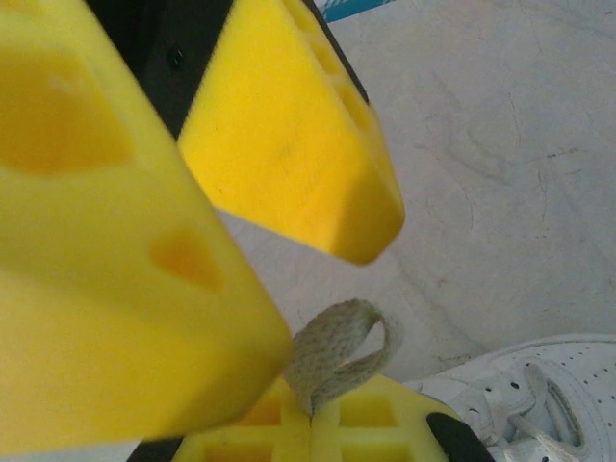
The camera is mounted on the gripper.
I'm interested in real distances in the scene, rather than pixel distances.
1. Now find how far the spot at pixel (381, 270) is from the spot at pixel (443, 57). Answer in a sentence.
The spot at pixel (381, 270) lies at a distance from the spot at pixel (443, 57) of about 27.5 centimetres.
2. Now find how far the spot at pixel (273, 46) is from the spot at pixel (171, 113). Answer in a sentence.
The spot at pixel (273, 46) lies at a distance from the spot at pixel (171, 113) of about 3.4 centimetres.
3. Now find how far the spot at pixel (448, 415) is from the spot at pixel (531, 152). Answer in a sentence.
The spot at pixel (448, 415) lies at a distance from the spot at pixel (531, 152) of about 34.0 centimetres.
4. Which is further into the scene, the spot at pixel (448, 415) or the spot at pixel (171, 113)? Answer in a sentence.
From the camera's viewpoint, the farther of the spot at pixel (448, 415) and the spot at pixel (171, 113) is the spot at pixel (171, 113).
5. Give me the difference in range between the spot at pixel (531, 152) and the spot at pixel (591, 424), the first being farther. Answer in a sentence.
Behind the spot at pixel (591, 424), at a greater camera distance, sits the spot at pixel (531, 152), by 16.3 centimetres.
